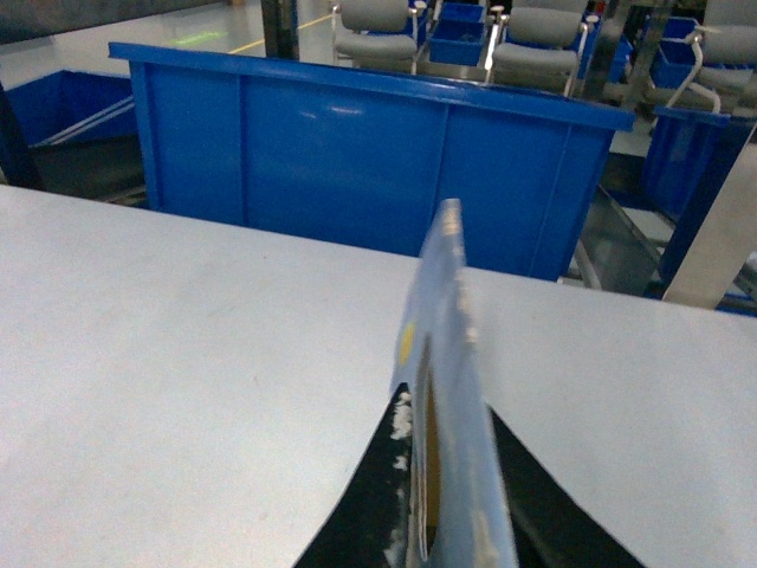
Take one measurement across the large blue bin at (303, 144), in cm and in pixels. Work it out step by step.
Physical span ~ 43.4 cm
Edge pixels: (137, 116), (591, 194)
Span in the image = sqrt((591 - 137)**2 + (194 - 116)**2) = 461 px
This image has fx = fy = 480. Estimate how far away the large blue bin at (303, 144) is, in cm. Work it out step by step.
Distance from the camera = focal length * physical span / span in the image = 480 * 43.4 / 461 = 45.2 cm
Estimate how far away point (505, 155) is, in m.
0.397
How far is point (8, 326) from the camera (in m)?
0.301
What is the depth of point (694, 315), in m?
0.342
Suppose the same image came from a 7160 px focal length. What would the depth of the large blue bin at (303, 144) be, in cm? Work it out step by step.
Distance from the camera = focal length * physical span / span in the image = 7160 * 43.4 / 461 = 674.1 cm
